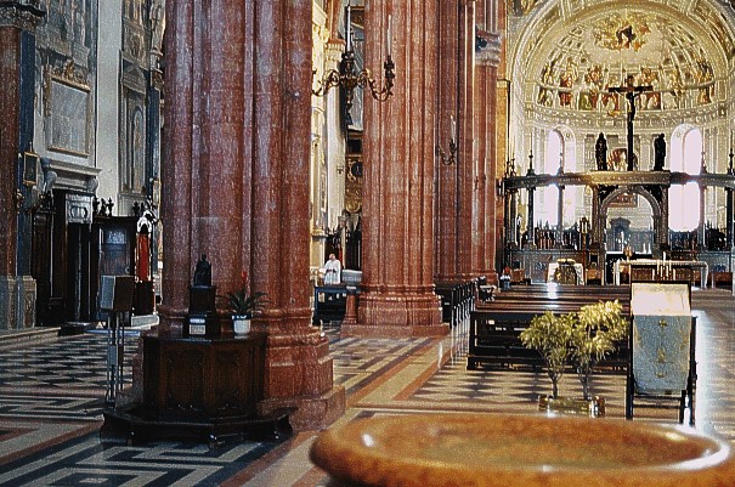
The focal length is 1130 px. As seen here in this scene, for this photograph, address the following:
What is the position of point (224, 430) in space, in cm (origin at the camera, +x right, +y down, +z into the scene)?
(-106, 138, 835)

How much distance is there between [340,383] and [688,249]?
32.8 metres

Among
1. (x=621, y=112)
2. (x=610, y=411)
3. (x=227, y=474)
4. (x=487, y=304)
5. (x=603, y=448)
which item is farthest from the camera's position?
(x=621, y=112)

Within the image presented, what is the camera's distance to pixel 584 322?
838 centimetres

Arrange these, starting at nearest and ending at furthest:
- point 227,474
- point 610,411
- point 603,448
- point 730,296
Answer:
point 603,448, point 227,474, point 610,411, point 730,296

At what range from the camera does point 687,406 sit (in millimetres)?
10641

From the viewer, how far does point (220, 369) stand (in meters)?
8.59

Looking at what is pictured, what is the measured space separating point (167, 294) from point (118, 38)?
50.1 feet

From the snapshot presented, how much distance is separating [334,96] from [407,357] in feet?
65.2

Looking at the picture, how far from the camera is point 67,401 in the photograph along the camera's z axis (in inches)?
425

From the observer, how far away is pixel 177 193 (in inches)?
370

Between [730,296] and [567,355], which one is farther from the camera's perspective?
[730,296]

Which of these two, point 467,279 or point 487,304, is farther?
point 467,279

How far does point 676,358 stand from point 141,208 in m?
15.8

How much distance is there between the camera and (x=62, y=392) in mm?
11445

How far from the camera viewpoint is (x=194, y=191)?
30.7 ft

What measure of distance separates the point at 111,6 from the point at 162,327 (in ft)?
50.6

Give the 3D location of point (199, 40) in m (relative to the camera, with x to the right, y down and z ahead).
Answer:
(-1.38, -1.67, 9.30)

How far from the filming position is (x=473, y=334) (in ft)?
48.3

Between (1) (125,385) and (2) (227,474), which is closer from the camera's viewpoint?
(2) (227,474)

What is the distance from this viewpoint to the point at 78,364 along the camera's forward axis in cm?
1443

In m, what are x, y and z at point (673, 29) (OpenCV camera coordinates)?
(14.51, -10.14, 53.56)

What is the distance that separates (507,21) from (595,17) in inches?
253
